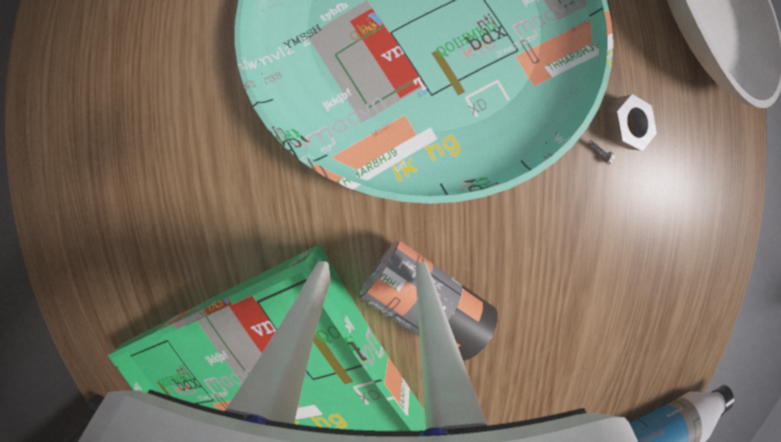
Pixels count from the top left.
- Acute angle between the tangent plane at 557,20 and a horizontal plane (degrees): 23
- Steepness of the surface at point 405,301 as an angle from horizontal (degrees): 4
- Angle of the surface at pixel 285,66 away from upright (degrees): 64
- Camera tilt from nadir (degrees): 15
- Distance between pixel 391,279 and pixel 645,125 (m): 0.15
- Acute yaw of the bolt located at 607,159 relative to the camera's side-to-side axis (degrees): 28
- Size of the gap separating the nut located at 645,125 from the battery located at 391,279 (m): 0.11
